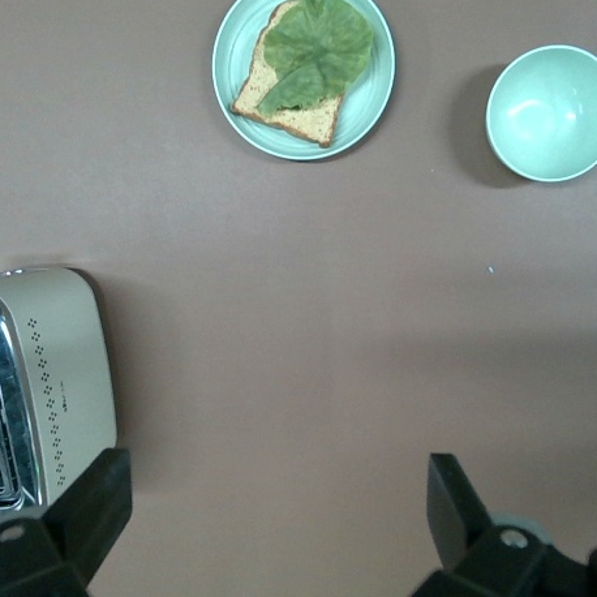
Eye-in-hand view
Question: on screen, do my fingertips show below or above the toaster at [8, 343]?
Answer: below

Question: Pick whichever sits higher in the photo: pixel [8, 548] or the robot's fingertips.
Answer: the robot's fingertips

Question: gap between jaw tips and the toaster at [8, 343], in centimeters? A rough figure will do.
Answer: 38

